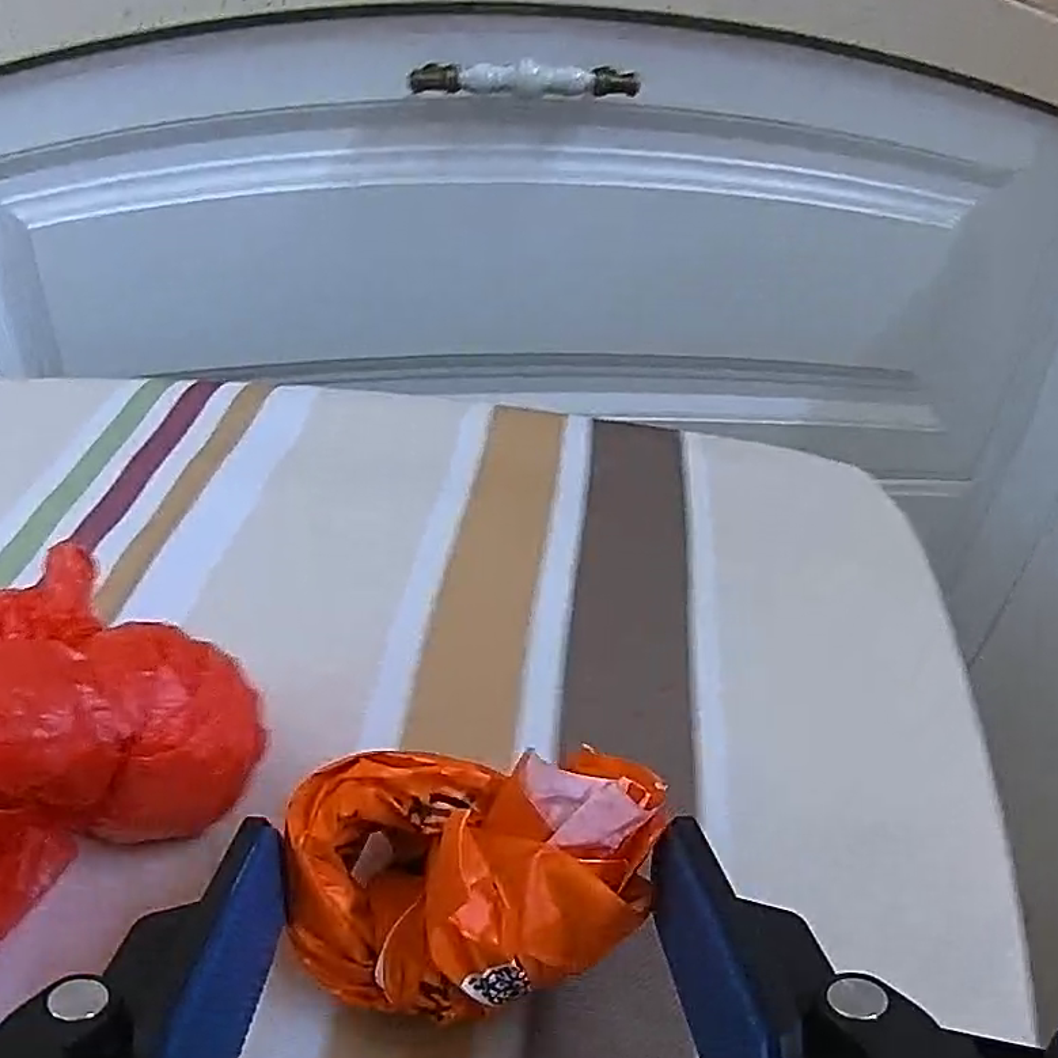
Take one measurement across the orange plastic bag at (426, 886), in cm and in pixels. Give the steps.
True size ~ 5.1 cm
Edges: (291, 889), (647, 882)
Size in the image = sqrt((647 - 291)**2 + (889 - 882)**2) = 356 px
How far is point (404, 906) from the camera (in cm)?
11.6
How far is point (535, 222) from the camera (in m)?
0.437
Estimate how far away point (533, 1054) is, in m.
0.124
